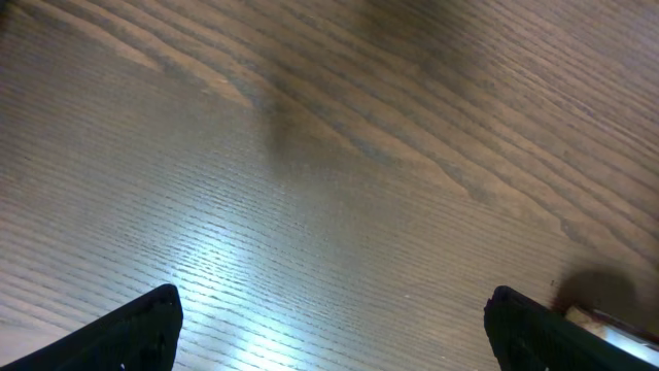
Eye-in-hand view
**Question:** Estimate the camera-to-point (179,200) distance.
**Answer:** 8.5 inches

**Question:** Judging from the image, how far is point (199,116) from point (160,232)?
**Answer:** 3.1 inches

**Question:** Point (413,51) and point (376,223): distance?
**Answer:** 4.7 inches

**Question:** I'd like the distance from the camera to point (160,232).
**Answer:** 8.6 inches

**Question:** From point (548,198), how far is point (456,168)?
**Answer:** 3.1 inches

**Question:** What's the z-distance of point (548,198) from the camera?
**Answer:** 9.8 inches

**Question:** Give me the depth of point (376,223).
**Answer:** 9.3 inches

